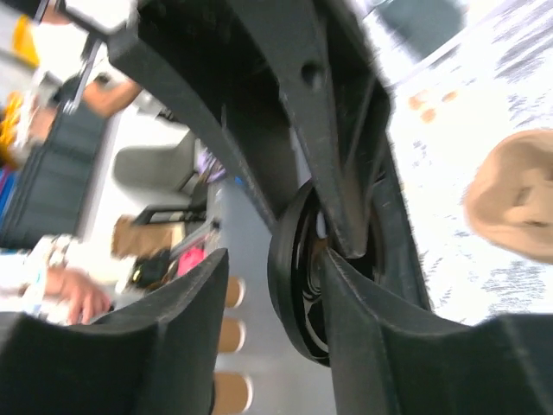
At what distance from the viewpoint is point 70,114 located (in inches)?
89.94

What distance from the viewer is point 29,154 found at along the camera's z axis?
2.04 metres

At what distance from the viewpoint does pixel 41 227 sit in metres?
1.94

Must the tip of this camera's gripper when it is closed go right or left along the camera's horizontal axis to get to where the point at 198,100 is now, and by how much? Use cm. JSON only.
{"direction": "left", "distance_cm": 2.9}

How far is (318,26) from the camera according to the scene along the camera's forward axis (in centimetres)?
10.9

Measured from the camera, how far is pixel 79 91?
2.710 feet

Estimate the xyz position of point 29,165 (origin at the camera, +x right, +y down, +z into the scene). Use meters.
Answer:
(-1.482, -0.275, 2.014)

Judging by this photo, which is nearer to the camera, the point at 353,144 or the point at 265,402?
the point at 353,144

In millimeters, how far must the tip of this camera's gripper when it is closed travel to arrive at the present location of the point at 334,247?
28

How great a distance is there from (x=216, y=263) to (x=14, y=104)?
2.68 m

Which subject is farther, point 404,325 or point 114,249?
point 114,249

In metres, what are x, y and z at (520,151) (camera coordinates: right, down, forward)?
(0.227, -0.055, 0.312)

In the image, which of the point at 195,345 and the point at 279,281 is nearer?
the point at 195,345

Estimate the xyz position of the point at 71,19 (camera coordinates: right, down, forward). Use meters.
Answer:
(-0.233, -0.217, 0.380)

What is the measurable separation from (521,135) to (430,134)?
16.9cm

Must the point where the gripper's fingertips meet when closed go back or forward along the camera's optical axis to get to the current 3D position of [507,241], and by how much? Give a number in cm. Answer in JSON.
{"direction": "forward", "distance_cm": 14.0}

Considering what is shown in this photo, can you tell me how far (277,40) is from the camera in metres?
0.11

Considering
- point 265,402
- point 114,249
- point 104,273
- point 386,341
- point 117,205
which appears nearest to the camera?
point 386,341

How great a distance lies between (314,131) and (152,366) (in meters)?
0.09

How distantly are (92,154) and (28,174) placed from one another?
16.02 inches

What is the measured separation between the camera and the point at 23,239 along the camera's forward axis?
186.1cm

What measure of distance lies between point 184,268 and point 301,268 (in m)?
0.89

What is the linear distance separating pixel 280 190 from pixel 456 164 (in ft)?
1.16

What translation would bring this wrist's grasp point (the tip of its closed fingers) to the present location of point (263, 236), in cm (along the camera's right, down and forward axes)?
(-2.8, 3.4, 57.6)

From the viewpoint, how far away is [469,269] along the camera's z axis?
379 mm

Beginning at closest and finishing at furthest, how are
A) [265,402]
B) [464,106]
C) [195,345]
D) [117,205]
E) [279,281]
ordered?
[195,345] → [279,281] → [464,106] → [265,402] → [117,205]

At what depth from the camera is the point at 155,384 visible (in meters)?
0.06
